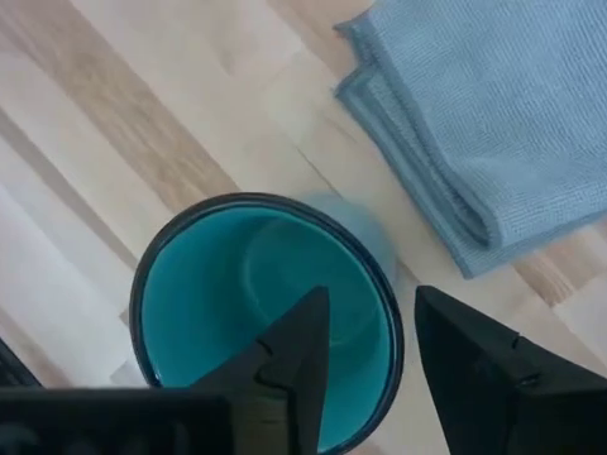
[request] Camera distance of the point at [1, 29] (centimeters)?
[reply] Close to 29 cm.
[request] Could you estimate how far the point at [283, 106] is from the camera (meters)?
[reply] I'd estimate 0.24 m.
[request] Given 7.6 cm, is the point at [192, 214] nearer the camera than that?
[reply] no
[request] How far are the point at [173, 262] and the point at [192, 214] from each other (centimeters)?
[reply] Around 3 cm.
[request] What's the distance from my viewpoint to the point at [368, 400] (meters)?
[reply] Estimated at 0.16 m.
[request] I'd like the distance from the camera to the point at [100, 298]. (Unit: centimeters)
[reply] The point at [100, 298] sits about 30 cm away.
